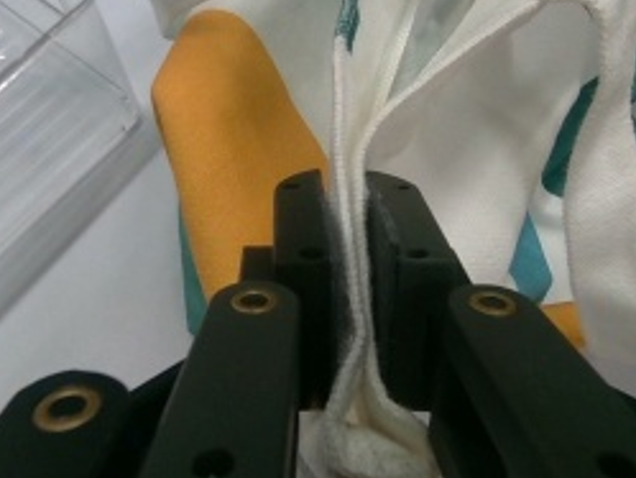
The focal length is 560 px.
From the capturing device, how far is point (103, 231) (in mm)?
245

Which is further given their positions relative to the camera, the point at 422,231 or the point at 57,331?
the point at 57,331

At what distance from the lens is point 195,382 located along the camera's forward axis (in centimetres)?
6.2

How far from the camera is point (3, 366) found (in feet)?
0.72

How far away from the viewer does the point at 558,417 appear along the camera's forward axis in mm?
57

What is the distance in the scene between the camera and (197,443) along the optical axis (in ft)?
0.18

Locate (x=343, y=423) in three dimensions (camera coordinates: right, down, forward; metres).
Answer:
(0.004, 0.030, 0.092)

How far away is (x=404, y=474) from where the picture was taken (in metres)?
0.09

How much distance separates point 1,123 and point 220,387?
0.837 feet

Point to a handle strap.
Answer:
(611, 182)

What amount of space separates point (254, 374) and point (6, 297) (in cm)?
20.9

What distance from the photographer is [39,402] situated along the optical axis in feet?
0.20

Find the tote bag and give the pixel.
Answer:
(476, 90)

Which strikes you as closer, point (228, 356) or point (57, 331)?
point (228, 356)

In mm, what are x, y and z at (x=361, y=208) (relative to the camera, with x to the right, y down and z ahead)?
(8, -6, 101)

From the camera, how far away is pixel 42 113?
0.867ft

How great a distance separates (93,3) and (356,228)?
0.16 meters

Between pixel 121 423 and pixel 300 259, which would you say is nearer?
pixel 121 423
